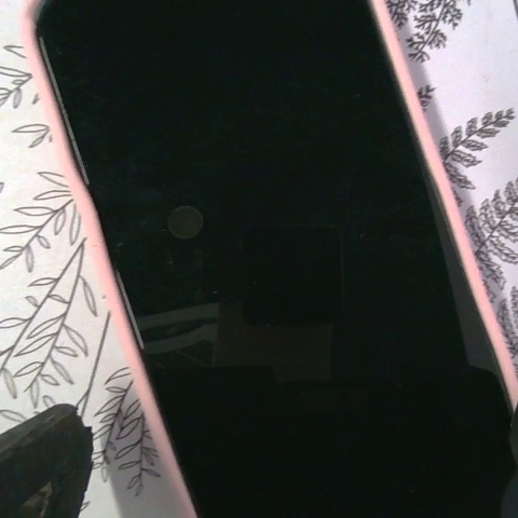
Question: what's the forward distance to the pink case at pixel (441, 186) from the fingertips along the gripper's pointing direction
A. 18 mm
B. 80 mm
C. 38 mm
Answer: C

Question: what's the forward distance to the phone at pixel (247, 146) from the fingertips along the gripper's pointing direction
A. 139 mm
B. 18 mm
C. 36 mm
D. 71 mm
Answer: C

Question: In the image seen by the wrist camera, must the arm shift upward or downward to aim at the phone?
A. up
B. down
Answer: A

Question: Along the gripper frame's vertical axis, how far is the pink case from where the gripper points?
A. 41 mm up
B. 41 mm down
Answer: A

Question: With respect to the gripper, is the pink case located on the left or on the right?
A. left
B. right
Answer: B

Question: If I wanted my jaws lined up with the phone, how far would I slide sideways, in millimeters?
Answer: 15 mm to the left

